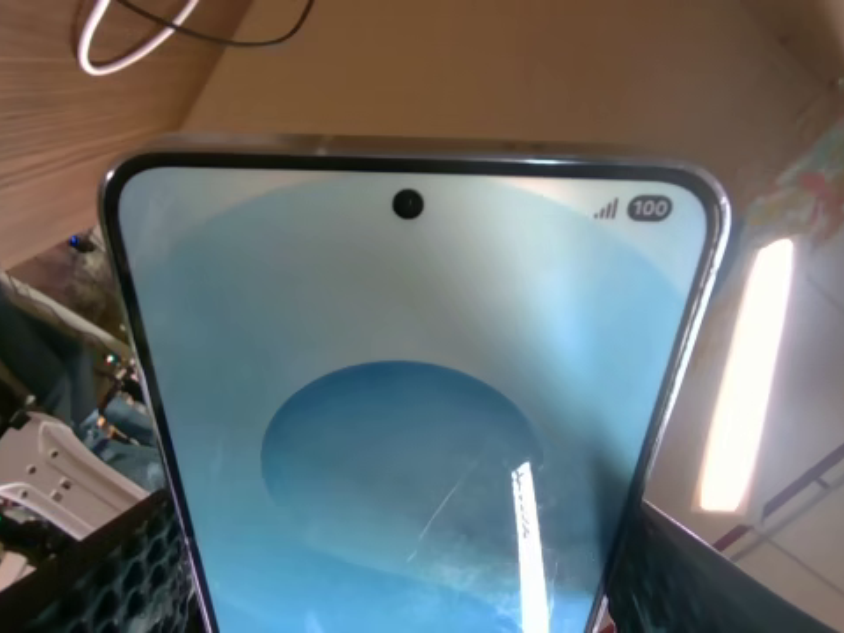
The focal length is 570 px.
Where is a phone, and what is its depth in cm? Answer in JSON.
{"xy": [415, 317], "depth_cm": 7.1}
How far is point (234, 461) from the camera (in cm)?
8.1
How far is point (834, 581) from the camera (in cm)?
264.5
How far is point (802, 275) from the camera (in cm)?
262.5
